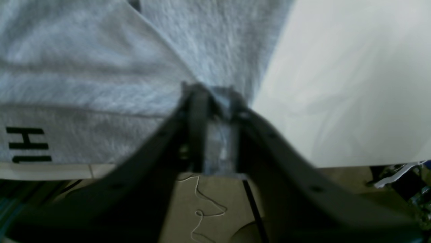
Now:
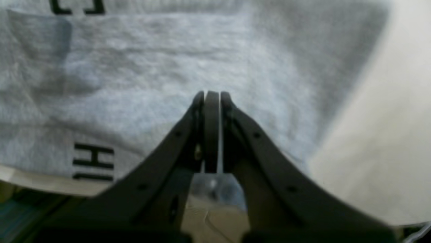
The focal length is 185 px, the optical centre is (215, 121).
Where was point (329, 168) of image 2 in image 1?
[285, 124]
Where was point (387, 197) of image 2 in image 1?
[342, 145]
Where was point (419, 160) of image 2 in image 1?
[370, 106]
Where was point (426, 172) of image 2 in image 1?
[378, 117]
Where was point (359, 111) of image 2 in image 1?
[309, 63]
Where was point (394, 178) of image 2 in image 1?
[347, 126]
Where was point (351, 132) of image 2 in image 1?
[303, 85]
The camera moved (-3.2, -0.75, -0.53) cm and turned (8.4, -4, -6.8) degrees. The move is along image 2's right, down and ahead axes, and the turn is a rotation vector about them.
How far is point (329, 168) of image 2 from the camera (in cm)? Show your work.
Same point in image 1: (285, 124)
Lens distortion: small
Without the rotation = (285, 124) rotated by (-8.4, 4, 6.8) degrees = (299, 161)
Shift in x = 299 − 329 = -30 px
Pixels from centre = 299 − 215 = 84 px
Depth = (focal length × move right − pixels from centre × move ahead) ÷ shift = (185 × (-3.2) − 84 × (-0.53)) ÷ (-30) = (-592 − (-44.52)) ÷ (-30) = -547.48 ÷ (-30) = 18.2 cm
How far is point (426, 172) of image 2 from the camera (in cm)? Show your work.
Same point in image 1: (378, 117)
Lens distortion: too large to triangulate
Depth ≈ 18.1 cm
